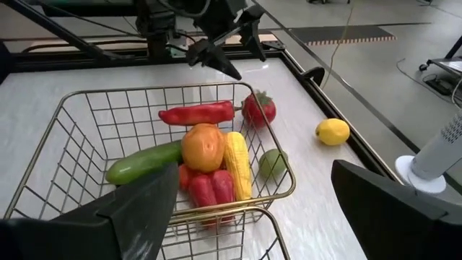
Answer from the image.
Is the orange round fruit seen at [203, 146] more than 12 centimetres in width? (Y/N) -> N
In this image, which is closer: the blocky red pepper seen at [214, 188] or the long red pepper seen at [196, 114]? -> That's the blocky red pepper.
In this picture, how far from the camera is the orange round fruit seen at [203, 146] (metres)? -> 0.325 metres.
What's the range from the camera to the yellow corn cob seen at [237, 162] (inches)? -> Around 14.1 inches.
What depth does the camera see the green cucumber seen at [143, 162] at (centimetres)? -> Somewhere near 34.7 centimetres.
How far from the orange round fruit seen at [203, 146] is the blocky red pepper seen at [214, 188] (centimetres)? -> 5.8 centimetres
